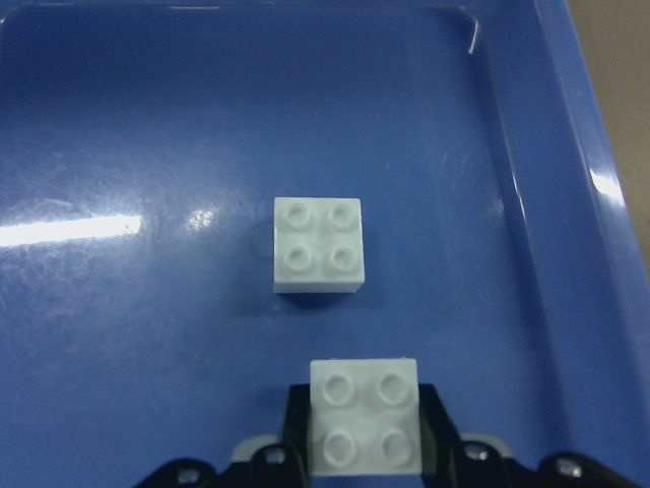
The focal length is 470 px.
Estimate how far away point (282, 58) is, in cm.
21.4
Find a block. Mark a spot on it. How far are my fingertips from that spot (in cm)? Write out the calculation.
Where the fingertips would meet: at (362, 417), depth ~ 16.0 cm
Block: at (317, 231), depth ~ 16.9 cm
Forward = object depth - fingertip depth = 16.9 - 16.0 = 0.9 cm
Right of the fingertips ~ -1.6 cm
Down from the fingertips ~ -6.3 cm
Distance = sqrt(forward**2 + right**2 + down**2) = sqrt(0.9**2 + (-1.6)**2 + (-6.3)**2) = 6.6 cm
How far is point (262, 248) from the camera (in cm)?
18.7
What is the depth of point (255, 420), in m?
0.17
